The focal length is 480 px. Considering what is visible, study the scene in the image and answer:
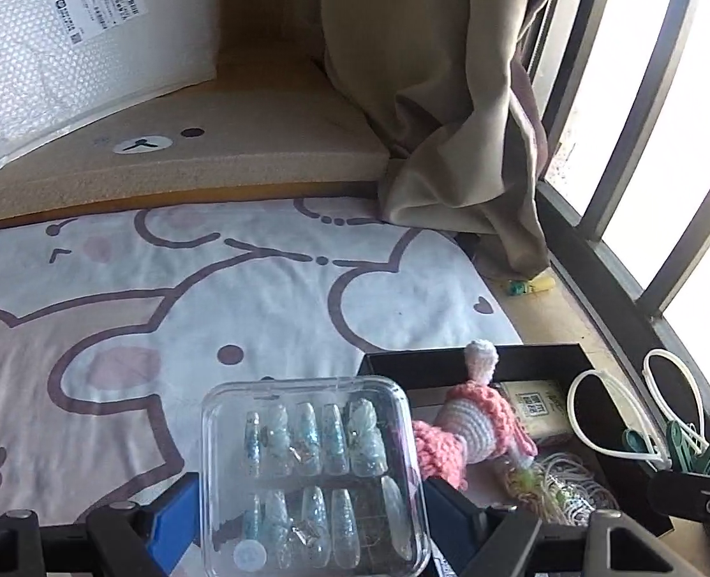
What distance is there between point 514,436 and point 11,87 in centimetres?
62.2

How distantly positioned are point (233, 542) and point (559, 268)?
556mm

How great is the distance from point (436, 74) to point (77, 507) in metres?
0.574

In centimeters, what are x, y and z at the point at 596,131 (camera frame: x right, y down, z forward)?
(30.8, -21.1, 53.2)

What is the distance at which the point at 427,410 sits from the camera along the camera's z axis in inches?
14.20

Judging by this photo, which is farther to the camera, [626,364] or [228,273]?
[626,364]

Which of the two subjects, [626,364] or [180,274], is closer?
[180,274]

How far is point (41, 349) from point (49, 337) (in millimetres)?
15

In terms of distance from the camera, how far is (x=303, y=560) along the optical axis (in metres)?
0.118

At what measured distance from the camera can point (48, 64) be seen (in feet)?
1.452

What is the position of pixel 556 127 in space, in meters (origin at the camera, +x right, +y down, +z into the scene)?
(0.262, -0.217, 0.561)

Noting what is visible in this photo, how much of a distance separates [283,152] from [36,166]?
0.929 ft

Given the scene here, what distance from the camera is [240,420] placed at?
5.69 inches

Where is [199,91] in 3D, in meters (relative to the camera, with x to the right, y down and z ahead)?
(-0.217, -0.297, 0.632)

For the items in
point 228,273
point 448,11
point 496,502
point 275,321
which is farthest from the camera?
point 448,11

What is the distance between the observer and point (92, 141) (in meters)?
0.487

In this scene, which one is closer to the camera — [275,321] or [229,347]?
[229,347]

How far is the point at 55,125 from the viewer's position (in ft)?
1.575

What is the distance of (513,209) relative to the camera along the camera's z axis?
0.550 m

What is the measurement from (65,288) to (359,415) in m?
0.368

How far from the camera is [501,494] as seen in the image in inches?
12.43

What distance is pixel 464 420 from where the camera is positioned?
292 mm

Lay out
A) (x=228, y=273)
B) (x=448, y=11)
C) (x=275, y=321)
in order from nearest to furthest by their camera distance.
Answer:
1. (x=275, y=321)
2. (x=228, y=273)
3. (x=448, y=11)
